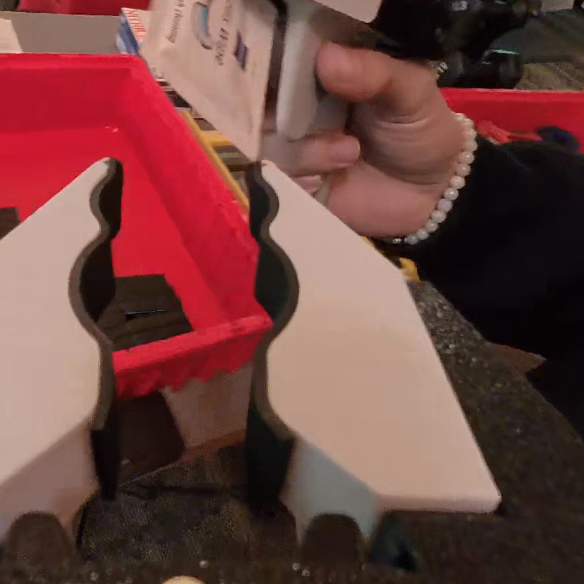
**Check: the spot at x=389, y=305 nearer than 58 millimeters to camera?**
No.

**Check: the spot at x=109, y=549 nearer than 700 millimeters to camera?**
No.

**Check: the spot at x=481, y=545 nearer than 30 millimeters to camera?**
No.

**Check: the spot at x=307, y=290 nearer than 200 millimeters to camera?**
Yes.

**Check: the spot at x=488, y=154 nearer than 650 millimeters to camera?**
Yes.

